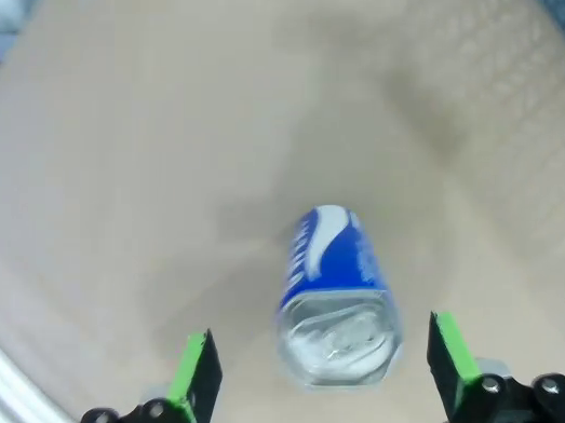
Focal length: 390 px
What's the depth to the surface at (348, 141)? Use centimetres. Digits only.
25.6
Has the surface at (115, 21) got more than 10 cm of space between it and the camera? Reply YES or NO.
YES
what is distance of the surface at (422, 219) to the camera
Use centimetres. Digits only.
26.5
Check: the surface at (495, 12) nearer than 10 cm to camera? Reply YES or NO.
NO
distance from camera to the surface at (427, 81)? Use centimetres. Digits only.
24.1
